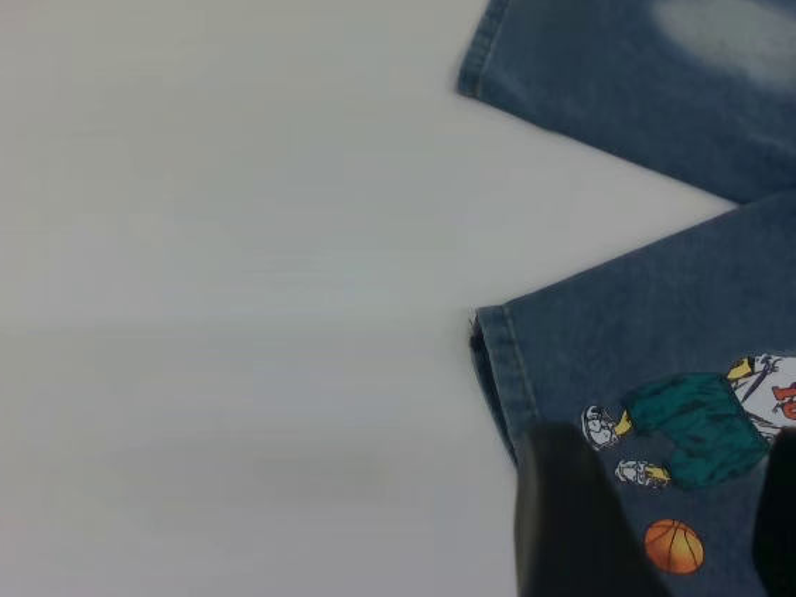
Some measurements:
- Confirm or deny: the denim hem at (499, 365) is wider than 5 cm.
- Nope
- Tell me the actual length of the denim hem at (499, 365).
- 8 cm.
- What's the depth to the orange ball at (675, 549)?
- Approximately 42 cm.
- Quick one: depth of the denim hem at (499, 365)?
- 47 cm, roughly.
